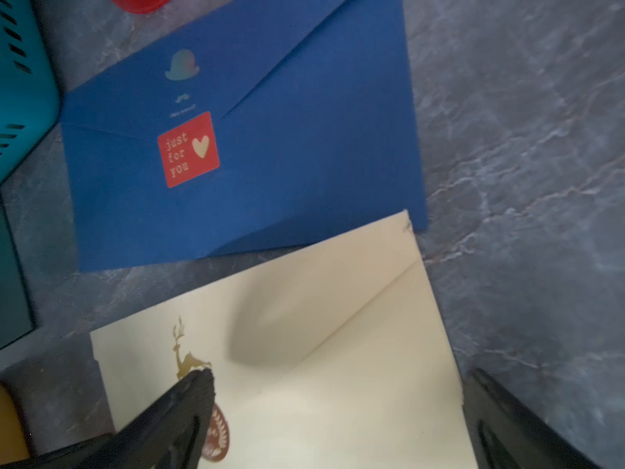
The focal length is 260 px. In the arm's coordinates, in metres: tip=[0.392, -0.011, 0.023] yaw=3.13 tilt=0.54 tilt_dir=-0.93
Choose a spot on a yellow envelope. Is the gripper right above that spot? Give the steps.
Yellow envelope: at (317, 334)
Spot straight below the gripper: (353, 358)
Error right in the image ≈ -0.017 m
Error up in the image ≈ 0.008 m
Image right, in the arm's axes = (cos(yaw), sin(yaw)) = (cos(3.13), sin(3.13)) = (-1.000, 0.012)
Image up, in the arm's axes = (-sin(yaw), cos(yaw)) = (-0.012, -1.000)
Move = error right × image right + error up × image up = -0.017 × (-1.000, 0.012) + 0.008 × (-0.012, -1.000) = (0.017, -0.008) m
Goal = tip + move = (0.392, -0.011) + (0.017, -0.008) = (0.409, -0.019) m
Length of the move = √(0.017² + (-0.008)²) = 0.019 m
Lined up (within 0.02 m)? 0.019 < 0.02, so yes
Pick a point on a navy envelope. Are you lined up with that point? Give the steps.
Navy envelope: at (299, 74)
Spot straight below the gripper: (353, 358)
Error right in the image ≈ -0.024 m
Error up in the image ≈ 0.114 m
Image right, in the arm's axes = (cos(yaw), sin(yaw)) = (cos(3.13), sin(3.13)) = (-1.000, 0.012)
Image up, in the arm's axes = (-sin(yaw), cos(yaw)) = (-0.012, -1.000)
Move = error right × image right + error up × image up = -0.024 × (-1.000, 0.012) + 0.114 × (-0.012, -1.000) = (0.023, -0.114) m
Goal = tip + move = (0.392, -0.011) + (0.023, -0.114) = (0.415, -0.125) m
Length of the move = √(0.023² + (-0.114)²) = 0.116 m
Lined up (within 0.02 m)? 0.116 ≥ 0.02, so no
